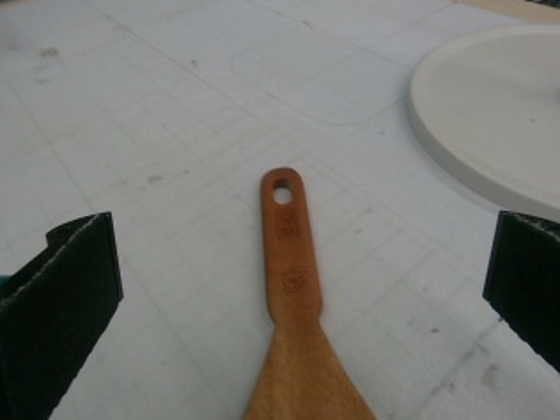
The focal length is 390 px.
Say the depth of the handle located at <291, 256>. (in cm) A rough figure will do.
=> 19
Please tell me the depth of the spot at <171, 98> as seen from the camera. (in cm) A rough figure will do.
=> 30
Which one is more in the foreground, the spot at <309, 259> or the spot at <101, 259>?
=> spot at <101, 259>
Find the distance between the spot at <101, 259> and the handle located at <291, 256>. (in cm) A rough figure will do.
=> 11
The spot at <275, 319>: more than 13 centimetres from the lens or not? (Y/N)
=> Y
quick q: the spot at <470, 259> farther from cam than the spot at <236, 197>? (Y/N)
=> N
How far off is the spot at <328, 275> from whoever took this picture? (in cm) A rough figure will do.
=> 19
